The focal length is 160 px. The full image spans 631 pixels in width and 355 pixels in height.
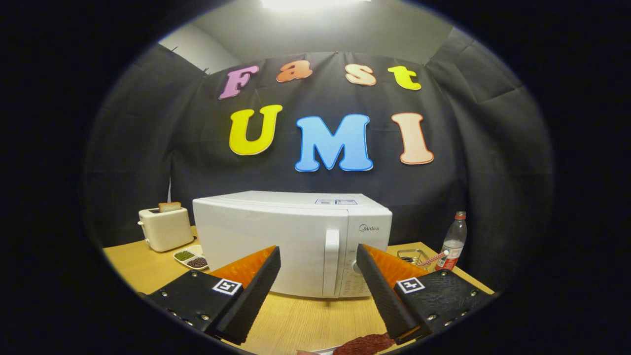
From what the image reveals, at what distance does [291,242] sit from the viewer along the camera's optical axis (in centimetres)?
24.1

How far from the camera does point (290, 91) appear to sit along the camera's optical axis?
0.726m

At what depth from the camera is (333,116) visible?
0.679 meters

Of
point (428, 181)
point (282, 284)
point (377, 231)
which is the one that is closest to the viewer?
point (377, 231)

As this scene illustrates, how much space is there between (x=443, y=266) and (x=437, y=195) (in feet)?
1.251

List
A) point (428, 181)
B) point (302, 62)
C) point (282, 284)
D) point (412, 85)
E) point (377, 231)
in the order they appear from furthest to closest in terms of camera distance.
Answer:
1. point (302, 62)
2. point (412, 85)
3. point (428, 181)
4. point (282, 284)
5. point (377, 231)

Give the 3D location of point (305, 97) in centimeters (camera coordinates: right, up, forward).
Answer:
(-7.7, 49.9, 71.0)

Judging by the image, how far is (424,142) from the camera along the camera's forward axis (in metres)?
0.582

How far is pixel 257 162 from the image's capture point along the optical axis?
702mm

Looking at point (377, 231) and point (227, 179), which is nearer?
point (377, 231)

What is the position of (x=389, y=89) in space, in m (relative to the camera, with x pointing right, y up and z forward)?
(0.366, 0.576, 0.664)

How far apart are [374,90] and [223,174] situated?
0.914 meters

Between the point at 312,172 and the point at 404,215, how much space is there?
16.85 inches

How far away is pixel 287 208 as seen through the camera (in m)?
0.254

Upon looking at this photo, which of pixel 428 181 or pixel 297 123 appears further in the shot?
pixel 297 123

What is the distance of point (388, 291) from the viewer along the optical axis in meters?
0.067

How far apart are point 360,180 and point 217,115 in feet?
2.942

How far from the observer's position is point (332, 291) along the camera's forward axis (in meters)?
0.237

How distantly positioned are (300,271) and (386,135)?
25.45 inches

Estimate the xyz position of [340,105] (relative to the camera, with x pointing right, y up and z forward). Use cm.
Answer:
(9.4, 42.3, 68.0)

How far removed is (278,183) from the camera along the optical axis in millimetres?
688

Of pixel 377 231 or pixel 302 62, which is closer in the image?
pixel 377 231

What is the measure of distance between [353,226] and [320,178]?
0.451m
